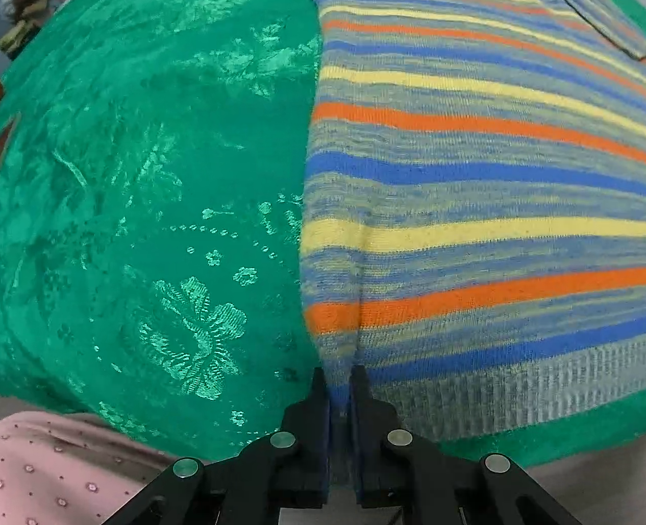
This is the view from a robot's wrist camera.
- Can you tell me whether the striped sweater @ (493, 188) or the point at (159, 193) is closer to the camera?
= striped sweater @ (493, 188)
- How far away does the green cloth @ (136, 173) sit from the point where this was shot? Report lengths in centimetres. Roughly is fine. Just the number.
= 15
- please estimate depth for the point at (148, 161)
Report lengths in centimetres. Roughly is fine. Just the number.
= 16
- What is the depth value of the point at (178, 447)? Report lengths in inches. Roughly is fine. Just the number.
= 5
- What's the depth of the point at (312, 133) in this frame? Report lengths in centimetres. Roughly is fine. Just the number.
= 14
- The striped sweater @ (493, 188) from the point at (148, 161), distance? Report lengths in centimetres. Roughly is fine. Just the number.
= 18
